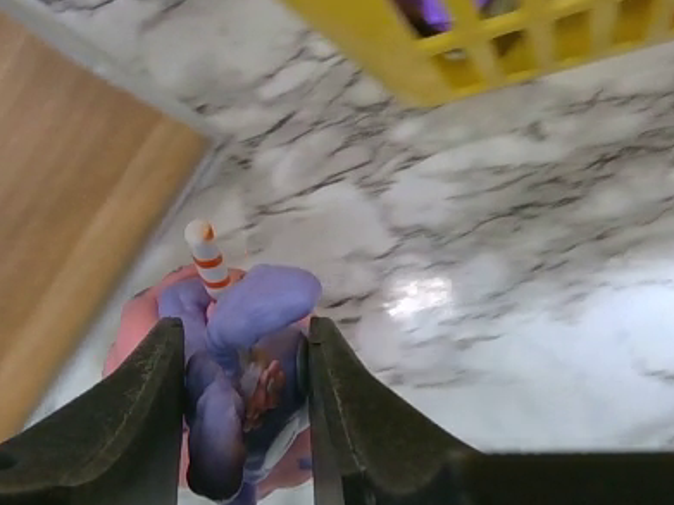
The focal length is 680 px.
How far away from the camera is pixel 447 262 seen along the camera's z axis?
219mm

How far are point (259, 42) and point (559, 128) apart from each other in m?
0.109

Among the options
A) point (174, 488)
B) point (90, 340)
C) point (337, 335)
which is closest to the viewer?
point (174, 488)

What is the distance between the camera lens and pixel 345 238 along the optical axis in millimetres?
229

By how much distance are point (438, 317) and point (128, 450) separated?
15.1cm

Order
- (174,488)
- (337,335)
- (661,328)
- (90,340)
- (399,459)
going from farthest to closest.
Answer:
1. (90,340)
2. (661,328)
3. (337,335)
4. (174,488)
5. (399,459)

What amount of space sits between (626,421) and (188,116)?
0.164m

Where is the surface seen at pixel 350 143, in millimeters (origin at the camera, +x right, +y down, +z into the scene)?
(4, -37, 233)

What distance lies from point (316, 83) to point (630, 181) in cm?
10.6

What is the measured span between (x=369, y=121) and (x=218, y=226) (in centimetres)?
6.6

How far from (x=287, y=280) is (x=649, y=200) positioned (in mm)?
123

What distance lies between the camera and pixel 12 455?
0.076m

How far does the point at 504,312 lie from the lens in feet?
0.698

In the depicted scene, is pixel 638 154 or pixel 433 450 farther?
pixel 638 154

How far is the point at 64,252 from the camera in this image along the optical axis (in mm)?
244

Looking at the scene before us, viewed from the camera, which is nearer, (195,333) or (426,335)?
(195,333)

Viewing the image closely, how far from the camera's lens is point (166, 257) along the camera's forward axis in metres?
0.247

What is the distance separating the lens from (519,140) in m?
0.217

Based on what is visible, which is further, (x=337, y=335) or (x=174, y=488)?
(x=337, y=335)

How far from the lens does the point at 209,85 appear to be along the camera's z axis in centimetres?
25.1

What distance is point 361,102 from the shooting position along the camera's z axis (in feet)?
0.766

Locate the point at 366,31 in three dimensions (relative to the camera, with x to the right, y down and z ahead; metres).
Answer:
(0.006, -0.047, 0.146)

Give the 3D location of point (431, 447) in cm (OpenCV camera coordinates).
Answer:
(1.1, 2.3, 8.1)
